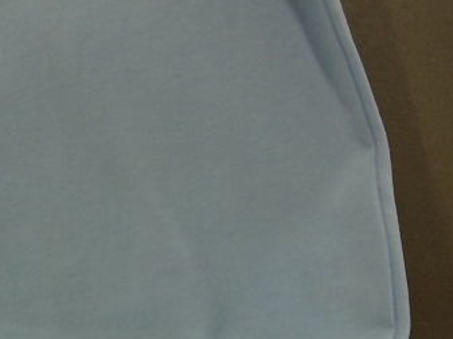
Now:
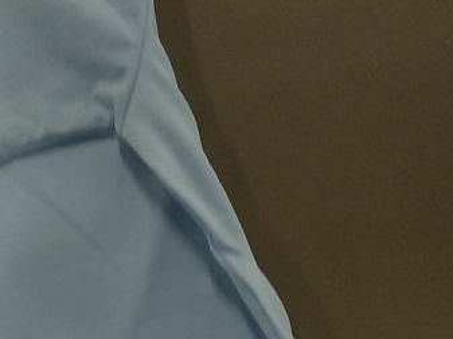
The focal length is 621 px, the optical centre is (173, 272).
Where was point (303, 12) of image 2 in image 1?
out of view
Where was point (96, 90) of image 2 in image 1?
out of view
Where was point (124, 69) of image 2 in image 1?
out of view
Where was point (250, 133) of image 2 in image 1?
out of view
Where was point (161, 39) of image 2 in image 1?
out of view
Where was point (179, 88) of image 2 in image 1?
out of view
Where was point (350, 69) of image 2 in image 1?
out of view
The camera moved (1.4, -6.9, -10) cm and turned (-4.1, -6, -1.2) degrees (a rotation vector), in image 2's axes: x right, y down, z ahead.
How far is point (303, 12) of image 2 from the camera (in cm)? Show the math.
Match in image 1: out of view, so can't triangulate
Estimated depth ≈ 29.3 cm
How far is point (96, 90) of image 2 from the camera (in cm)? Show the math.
Match in image 1: out of view, so can't triangulate
Estimated depth ≈ 31.3 cm
